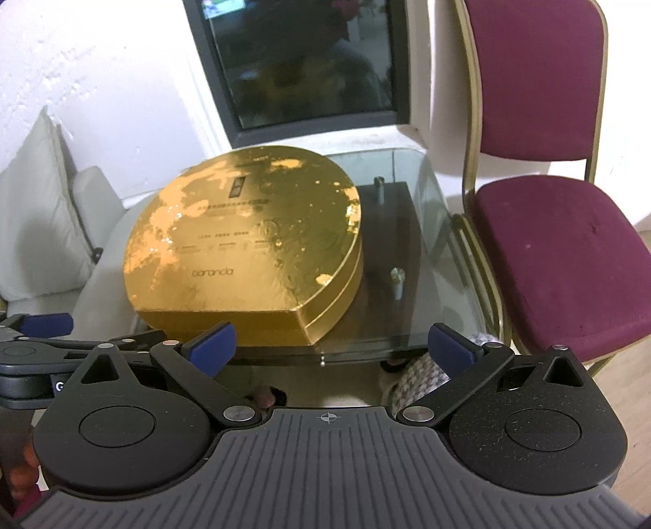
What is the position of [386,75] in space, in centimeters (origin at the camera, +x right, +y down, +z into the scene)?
(12.7, -44.5, 61.5)

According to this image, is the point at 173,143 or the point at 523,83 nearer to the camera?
the point at 523,83

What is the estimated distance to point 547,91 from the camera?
42.7 centimetres

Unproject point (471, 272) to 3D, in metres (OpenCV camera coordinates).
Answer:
(0.224, 0.015, 0.457)

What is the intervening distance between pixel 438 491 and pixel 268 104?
2.509ft

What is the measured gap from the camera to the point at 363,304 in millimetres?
452

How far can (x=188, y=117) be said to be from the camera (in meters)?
0.520

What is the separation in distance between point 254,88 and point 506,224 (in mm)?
618

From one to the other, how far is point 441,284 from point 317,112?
51.0 centimetres

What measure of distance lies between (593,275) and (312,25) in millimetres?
751

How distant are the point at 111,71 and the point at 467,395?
72.7 centimetres

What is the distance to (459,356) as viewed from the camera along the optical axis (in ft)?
0.311

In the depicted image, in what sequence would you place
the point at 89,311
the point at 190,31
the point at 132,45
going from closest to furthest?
the point at 132,45, the point at 190,31, the point at 89,311

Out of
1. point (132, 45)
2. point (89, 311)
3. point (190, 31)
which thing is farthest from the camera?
point (89, 311)

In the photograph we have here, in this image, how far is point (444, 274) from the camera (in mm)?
464

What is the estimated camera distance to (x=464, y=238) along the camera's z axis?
1.653 feet

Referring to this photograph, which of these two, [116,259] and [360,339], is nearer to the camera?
[360,339]

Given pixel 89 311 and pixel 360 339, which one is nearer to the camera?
pixel 360 339

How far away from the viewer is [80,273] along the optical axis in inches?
20.54

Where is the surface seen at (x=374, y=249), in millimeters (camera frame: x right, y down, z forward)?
(72, -25, 520)

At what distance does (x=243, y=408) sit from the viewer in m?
0.061

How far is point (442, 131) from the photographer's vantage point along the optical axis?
600mm

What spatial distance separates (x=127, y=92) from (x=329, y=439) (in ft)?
2.279
